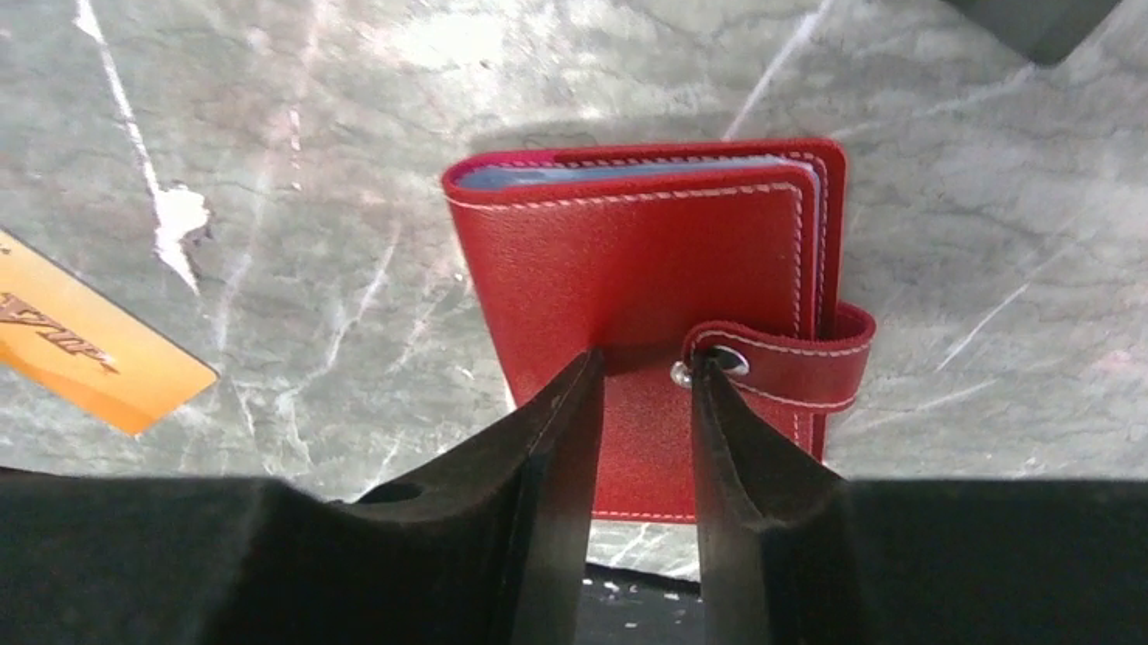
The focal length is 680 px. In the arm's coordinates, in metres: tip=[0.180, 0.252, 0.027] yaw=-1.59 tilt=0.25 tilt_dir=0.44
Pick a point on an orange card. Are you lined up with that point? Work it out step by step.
Orange card: at (75, 341)
Spot straight below the gripper: (646, 355)
Gap right in the image ≈ -0.164 m
Gap up in the image ≈ -0.020 m, ignoring height (the point only appears above the landing spot because of the viewpoint)
Image right, in the arm's axes = (cos(yaw), sin(yaw)) = (cos(-1.59), sin(-1.59)) = (-0.019, -1.000)
Image up, in the arm's axes = (-sin(yaw), cos(yaw)) = (1.000, -0.019)
Move = gap right × image right + gap up × image up = -0.164 × (-0.019, -1.000) + (-0.020) × (1.000, -0.019) = (-0.017, 0.164) m
Target = tip + move = (0.180, 0.252) + (-0.017, 0.164) = (0.163, 0.416) m
Length of the move = √((-0.017)² + 0.164²) = 0.165 m
Lined up (within 0.02 m)? 0.165 ≥ 0.02, so no
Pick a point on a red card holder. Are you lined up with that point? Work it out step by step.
Red card holder: at (669, 264)
Spot straight below the gripper: (646, 355)
Gap right in the image ≈ 0.006 m
Gap up in the image ≈ 0.025 m
Image right, in the arm's axes = (cos(yaw), sin(yaw)) = (cos(-1.59), sin(-1.59)) = (-0.019, -1.000)
Image up, in the arm's axes = (-sin(yaw), cos(yaw)) = (1.000, -0.019)
Move = gap right × image right + gap up × image up = 0.006 × (-0.019, -1.000) + 0.025 × (1.000, -0.019) = (0.025, -0.006) m
Target = tip + move = (0.180, 0.252) + (0.025, -0.006) = (0.205, 0.246) m
Length of the move = √(0.025² + (-0.006)²) = 0.026 m
Lined up (within 0.02 m)? 0.026 ≥ 0.02, so no
